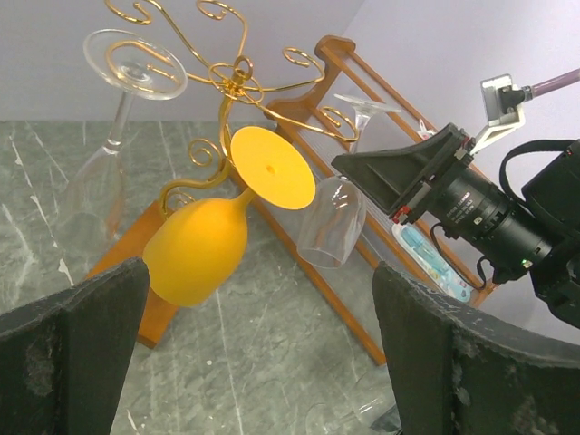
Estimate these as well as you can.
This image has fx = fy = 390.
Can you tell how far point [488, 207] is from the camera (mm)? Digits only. 356
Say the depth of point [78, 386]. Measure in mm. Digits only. 94
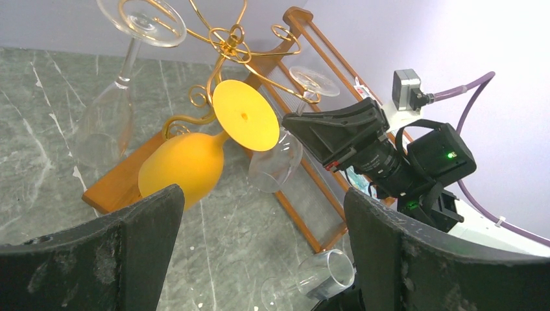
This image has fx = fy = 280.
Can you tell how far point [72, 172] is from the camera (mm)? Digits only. 452
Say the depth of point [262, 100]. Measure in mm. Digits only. 284
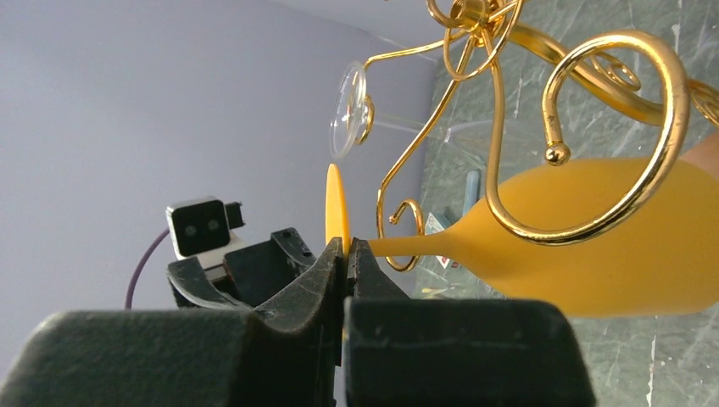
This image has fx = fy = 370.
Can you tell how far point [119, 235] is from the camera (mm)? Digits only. 657
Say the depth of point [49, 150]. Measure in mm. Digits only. 627
